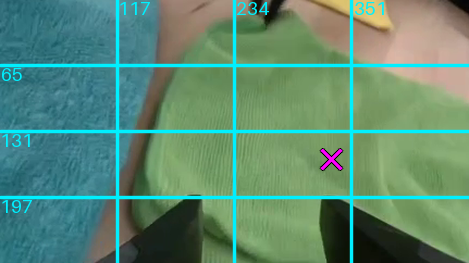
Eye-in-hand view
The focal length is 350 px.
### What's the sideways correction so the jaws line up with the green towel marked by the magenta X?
2.2 inches to the right.

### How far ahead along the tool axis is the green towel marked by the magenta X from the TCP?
Around 4.3 inches.

